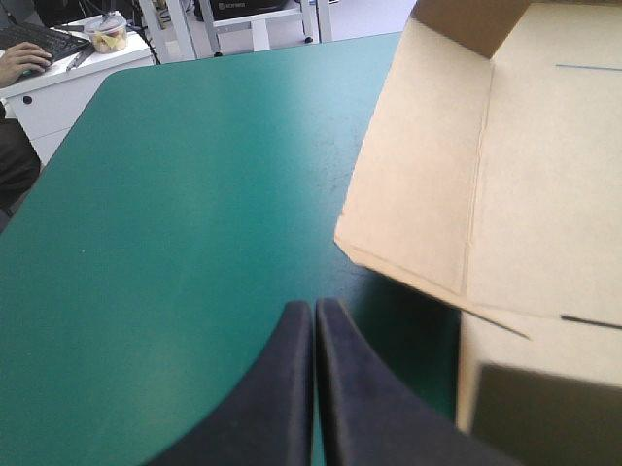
Input: distance from camera to the point at (248, 122)?
Output: About 54.3 cm.
Input: Quick sanity check: the point at (195, 253) more than 60 cm out from the camera?
Output: nope
Input: Using depth, how far is the point at (195, 253) from the point at (157, 119)?
Output: approx 24.5 cm
Input: how far away is the point at (297, 352) from the camera in this shot
Output: Its depth is about 9.0 cm.
